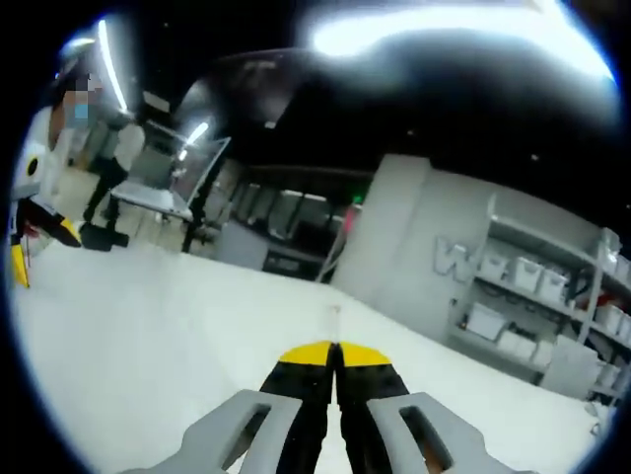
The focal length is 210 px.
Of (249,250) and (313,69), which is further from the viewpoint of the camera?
(249,250)

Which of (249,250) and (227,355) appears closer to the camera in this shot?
(227,355)

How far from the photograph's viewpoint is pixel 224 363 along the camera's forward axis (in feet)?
0.750

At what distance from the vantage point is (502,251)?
5.826 feet

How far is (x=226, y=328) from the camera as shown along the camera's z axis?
31.8cm

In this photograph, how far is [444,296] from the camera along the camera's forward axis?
2.221 meters

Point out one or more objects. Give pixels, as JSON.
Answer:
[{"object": "bag", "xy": [335, 316]}]

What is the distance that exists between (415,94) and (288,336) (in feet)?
8.917

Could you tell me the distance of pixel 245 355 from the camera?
0.272 meters

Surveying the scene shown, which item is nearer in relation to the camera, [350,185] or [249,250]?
[249,250]

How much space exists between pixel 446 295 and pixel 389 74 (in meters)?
2.740

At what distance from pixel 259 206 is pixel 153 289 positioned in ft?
15.181

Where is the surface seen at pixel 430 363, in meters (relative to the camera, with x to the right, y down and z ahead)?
(0.302, 0.354, 0.492)

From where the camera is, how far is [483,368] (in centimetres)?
53.0

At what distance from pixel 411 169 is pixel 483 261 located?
1815 millimetres

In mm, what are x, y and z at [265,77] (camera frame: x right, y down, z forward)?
(-202, -536, 485)

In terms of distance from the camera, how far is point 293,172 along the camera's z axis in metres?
4.451

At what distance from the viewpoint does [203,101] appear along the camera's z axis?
0.540 metres
